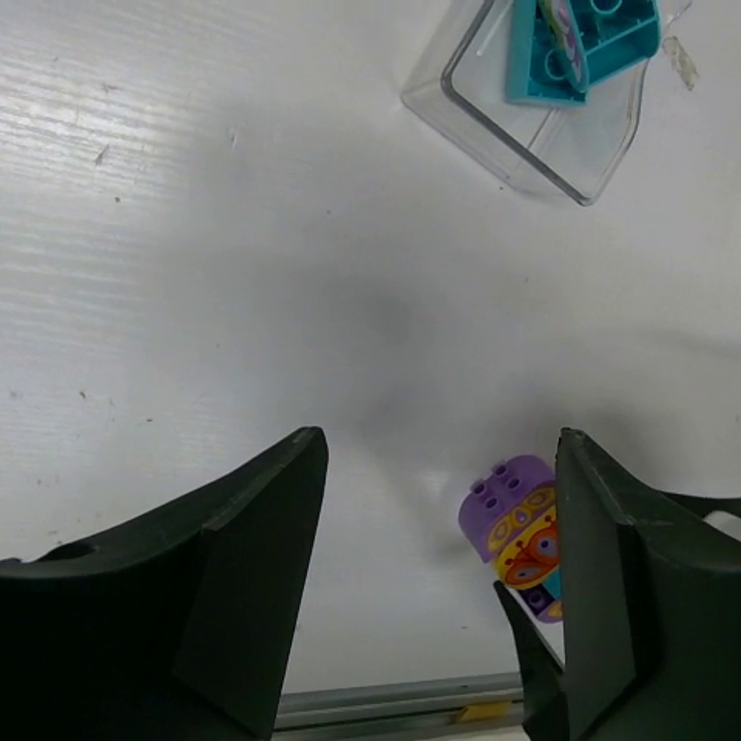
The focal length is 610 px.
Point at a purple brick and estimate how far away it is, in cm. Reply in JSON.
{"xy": [496, 494], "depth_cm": 33.4}
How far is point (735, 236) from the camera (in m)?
0.359
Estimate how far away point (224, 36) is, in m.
0.236
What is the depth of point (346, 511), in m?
0.322
